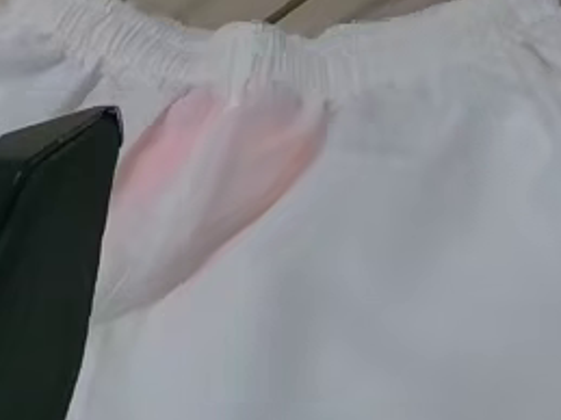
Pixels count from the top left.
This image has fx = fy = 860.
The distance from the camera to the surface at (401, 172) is 12.1 inches.
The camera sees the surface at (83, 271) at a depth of 3.6 inches.
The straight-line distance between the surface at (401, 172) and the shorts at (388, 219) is 0.8 inches.
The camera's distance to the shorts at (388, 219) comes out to 11.7 inches.
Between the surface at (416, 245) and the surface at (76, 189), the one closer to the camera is the surface at (76, 189).
